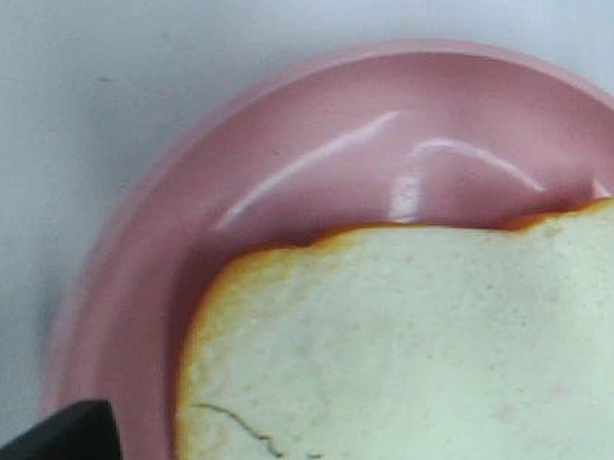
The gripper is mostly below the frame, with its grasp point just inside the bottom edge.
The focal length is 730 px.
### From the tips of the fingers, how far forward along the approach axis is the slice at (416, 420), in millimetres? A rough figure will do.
roughly 55 mm

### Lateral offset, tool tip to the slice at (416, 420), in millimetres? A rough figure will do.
2 mm to the right

